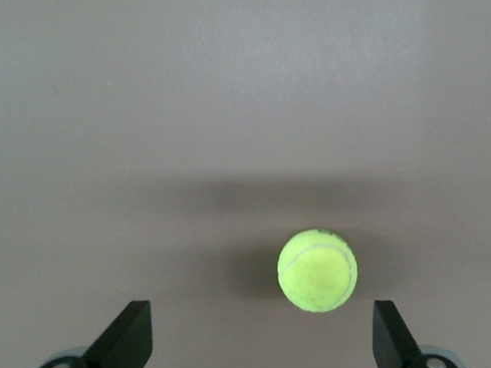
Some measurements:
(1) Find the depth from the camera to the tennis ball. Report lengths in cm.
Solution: 30.3 cm
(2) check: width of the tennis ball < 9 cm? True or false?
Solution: True
